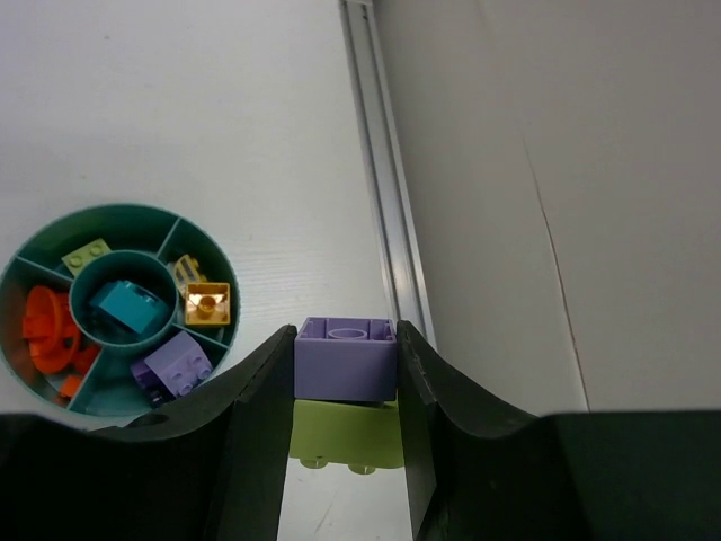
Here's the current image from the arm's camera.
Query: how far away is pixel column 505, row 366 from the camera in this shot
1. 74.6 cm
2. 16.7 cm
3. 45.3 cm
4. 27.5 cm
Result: 3
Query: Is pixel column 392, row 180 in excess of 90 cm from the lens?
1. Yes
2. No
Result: 2
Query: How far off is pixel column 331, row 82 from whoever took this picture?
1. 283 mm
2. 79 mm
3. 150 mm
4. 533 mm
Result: 4
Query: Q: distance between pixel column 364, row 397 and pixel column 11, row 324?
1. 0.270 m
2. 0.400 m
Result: 1
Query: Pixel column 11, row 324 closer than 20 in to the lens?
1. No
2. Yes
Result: 2
